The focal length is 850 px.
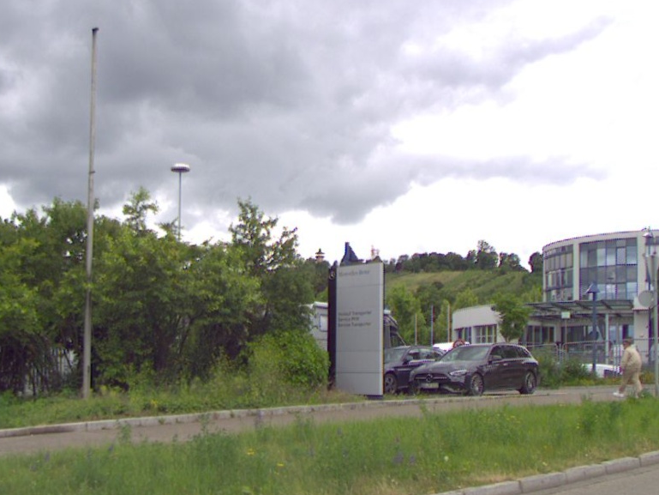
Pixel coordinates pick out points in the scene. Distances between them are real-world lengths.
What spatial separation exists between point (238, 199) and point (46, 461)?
504 inches

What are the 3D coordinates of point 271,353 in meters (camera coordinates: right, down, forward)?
(-1.24, 2.14, 17.89)

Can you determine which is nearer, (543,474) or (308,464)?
(308,464)

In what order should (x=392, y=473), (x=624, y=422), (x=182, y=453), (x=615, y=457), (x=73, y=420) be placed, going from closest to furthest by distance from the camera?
(x=182, y=453), (x=392, y=473), (x=615, y=457), (x=73, y=420), (x=624, y=422)

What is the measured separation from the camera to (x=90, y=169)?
53.3ft

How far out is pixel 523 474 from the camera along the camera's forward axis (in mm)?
9247

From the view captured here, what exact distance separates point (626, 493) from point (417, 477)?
2147 mm

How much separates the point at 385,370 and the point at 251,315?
3.36 m

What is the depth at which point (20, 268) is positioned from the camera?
18011mm

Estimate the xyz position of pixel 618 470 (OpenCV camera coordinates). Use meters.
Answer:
(3.40, 2.59, 10.68)

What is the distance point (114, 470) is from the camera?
6741mm

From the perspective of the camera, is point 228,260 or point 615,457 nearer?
point 615,457

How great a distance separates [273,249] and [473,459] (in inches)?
434

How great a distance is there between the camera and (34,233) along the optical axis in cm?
1863

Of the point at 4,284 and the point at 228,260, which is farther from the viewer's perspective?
the point at 228,260

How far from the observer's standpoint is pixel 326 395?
18159mm

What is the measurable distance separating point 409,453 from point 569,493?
5.29 feet

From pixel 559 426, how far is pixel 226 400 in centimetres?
571

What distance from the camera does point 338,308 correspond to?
2104 centimetres

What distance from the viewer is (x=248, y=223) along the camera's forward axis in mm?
20440

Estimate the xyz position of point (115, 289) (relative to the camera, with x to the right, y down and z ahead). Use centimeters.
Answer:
(-413, 75, 1599)

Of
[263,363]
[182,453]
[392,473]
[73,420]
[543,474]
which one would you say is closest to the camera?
[182,453]

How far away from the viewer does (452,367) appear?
74.3 feet
